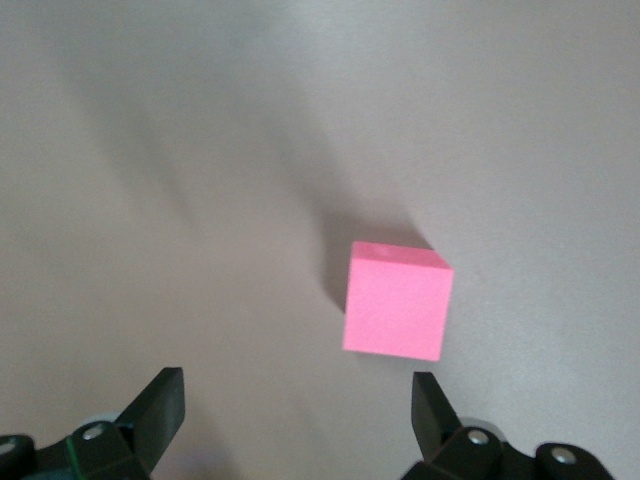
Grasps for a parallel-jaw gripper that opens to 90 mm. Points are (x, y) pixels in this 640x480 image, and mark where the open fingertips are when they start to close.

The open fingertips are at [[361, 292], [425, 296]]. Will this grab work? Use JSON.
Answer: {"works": false, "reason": "too_narrow"}

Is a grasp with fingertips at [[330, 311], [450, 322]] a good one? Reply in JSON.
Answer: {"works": true}

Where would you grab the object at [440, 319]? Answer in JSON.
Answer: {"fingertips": [[333, 287], [453, 302]]}

